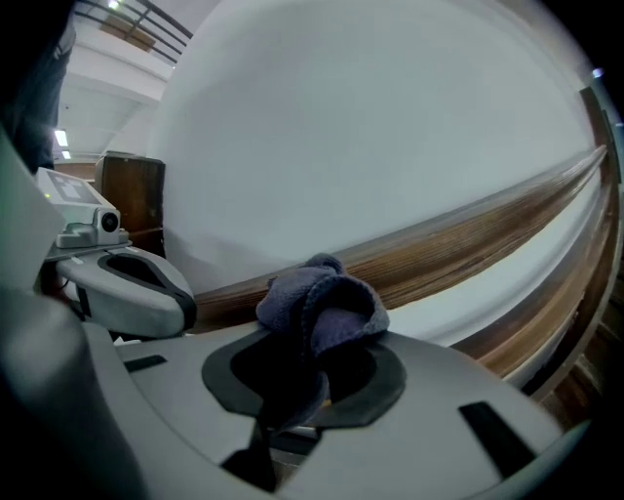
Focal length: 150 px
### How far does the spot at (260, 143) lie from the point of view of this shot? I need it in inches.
7.4in

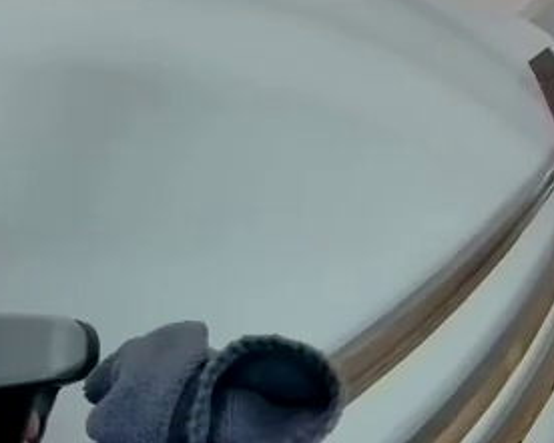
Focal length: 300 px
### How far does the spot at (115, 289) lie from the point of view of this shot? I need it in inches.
13.6in

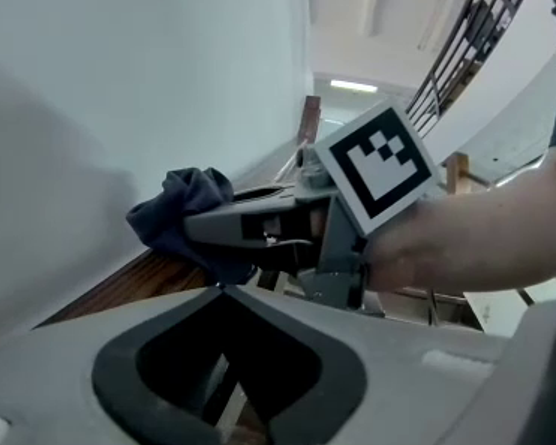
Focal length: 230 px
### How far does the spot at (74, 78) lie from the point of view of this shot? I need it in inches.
3.8in

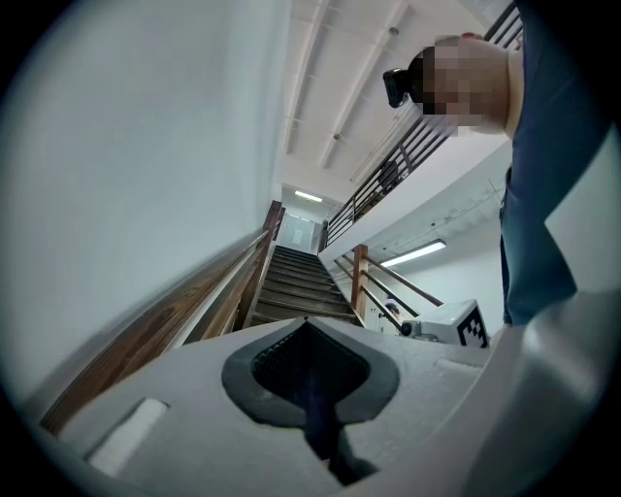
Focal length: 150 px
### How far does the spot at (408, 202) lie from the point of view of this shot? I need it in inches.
51.4in

